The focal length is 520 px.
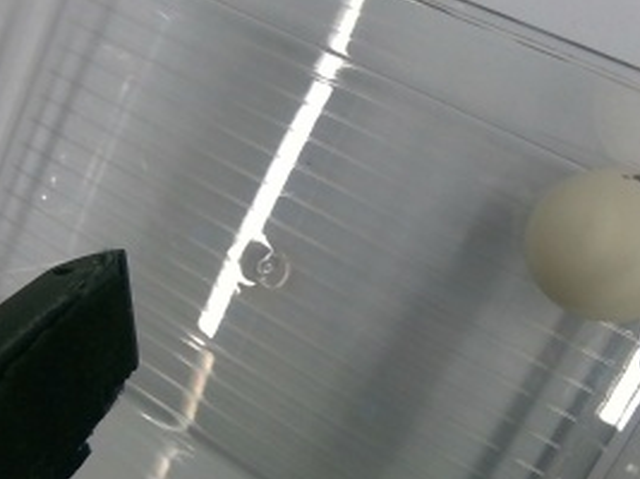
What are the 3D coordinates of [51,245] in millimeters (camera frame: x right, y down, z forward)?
(-113, 2, 224)

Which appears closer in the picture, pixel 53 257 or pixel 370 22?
pixel 370 22

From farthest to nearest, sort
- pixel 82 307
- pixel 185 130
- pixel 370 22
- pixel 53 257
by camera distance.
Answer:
pixel 53 257 → pixel 185 130 → pixel 370 22 → pixel 82 307

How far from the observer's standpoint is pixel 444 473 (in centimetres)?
18.2

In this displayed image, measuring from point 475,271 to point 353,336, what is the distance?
0.049m

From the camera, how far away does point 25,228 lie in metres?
0.228

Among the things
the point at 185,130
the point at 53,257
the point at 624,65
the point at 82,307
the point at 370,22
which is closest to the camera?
the point at 82,307

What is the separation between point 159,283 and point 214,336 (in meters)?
0.031

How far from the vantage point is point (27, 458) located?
0.063m

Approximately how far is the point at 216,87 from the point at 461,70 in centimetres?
8.9

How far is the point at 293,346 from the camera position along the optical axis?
194 mm

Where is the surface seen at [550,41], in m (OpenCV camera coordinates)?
(0.074, -0.064, 0.163)

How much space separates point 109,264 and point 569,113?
146mm

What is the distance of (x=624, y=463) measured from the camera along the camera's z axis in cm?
16.5

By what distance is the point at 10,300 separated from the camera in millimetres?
73

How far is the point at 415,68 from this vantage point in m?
0.176

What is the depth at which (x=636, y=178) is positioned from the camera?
156 mm

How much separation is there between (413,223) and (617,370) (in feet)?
0.265

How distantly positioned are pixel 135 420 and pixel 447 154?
6.42 inches

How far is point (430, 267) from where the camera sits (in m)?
0.178

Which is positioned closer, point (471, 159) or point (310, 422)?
point (471, 159)

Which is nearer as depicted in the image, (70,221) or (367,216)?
(367,216)

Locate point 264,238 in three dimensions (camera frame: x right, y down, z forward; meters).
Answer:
(-0.020, -0.001, 0.194)
